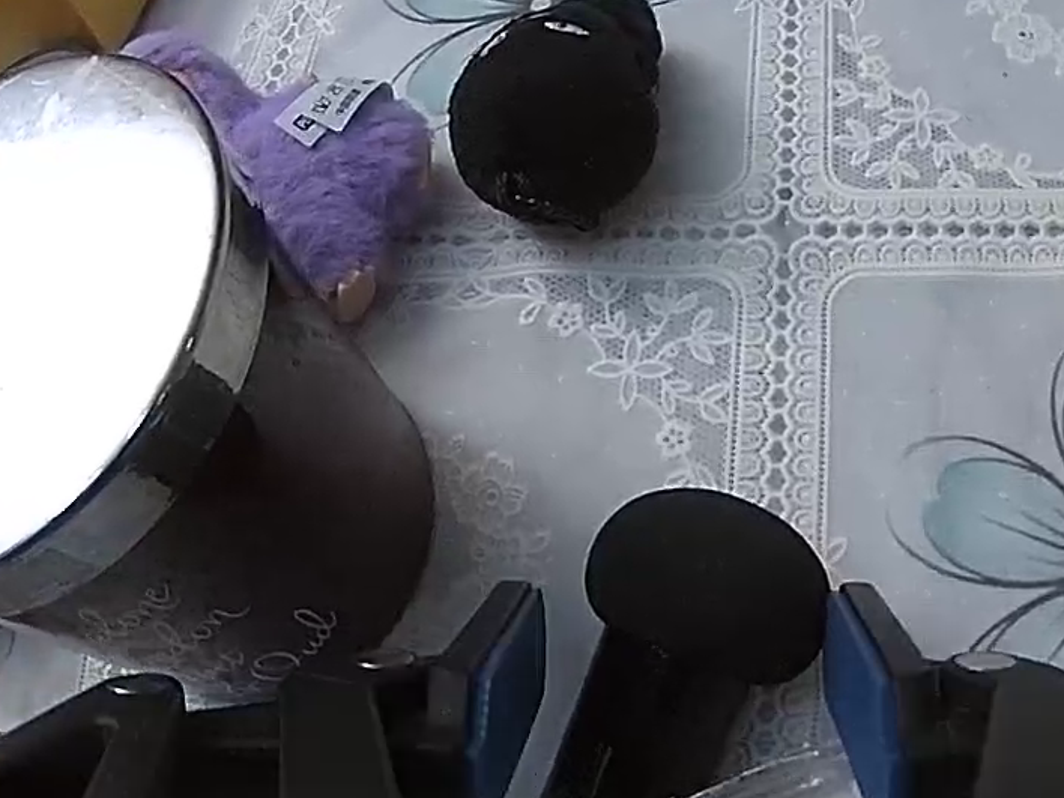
- the black fuzzy ball at column 550, row 117 width (real): 3.9 centimeters
- depth of the black fuzzy ball at column 550, row 117: 20.2 centimeters
